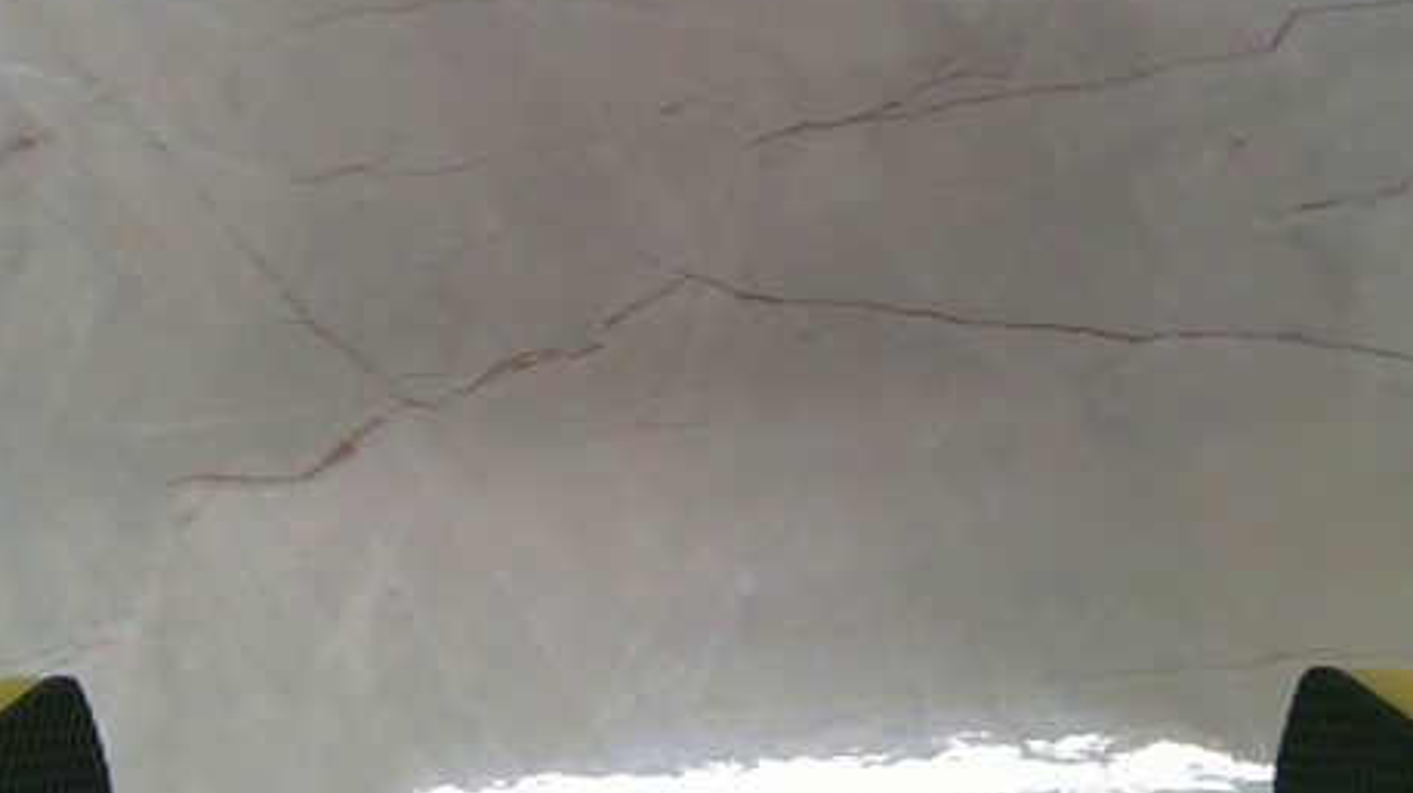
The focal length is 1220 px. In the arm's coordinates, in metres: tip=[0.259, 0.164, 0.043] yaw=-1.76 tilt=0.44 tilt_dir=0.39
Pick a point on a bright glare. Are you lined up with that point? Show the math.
Bright glare: pixel (970, 776)
Where the gripper would land: (771, 581)
Gap right in the picture: about 0.020 m
Gap up in the picture: about -0.019 m
Picture right, in the arm's axes = (cos(yaw), sin(yaw)) = (cos(-1.76), sin(-1.76)) = (-0.188, -0.982)
Picture up, in the arm's axes = (-sin(yaw), cos(yaw)) = (0.982, -0.188)
Move = gap right * picture right + gap up * picture up = 0.020 * (-0.188, -0.982) + (-0.019) * (0.982, -0.188) = (-0.022, -0.016) m
New position = tip + move = (0.259, 0.164) + (-0.022, -0.016) = (0.237, 0.148) m
Distance to move = sqrt((-0.022)^2 + (-0.016)^2) = 0.027 m
Lined up (within 0.02 m)? 0.027 >= 0.02, so no
